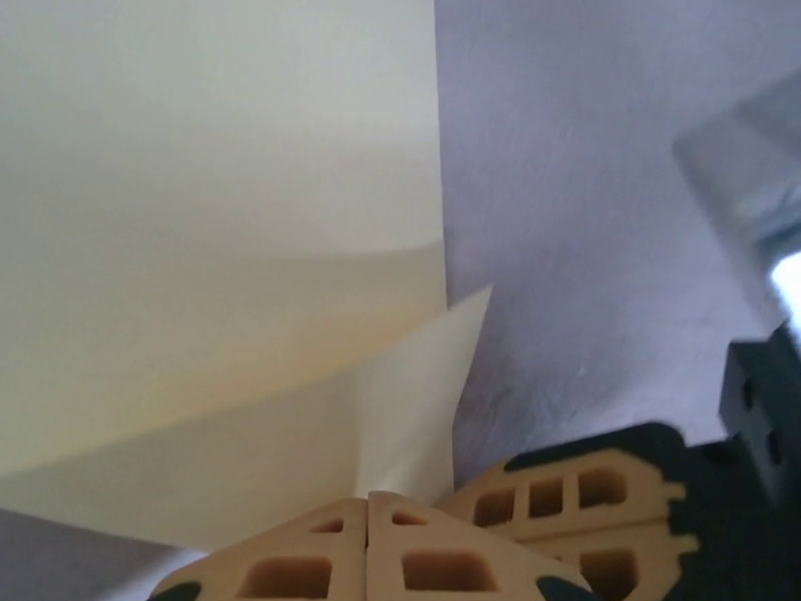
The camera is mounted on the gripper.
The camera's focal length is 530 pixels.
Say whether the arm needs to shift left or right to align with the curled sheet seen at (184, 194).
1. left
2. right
1
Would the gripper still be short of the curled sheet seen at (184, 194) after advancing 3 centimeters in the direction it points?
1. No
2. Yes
1
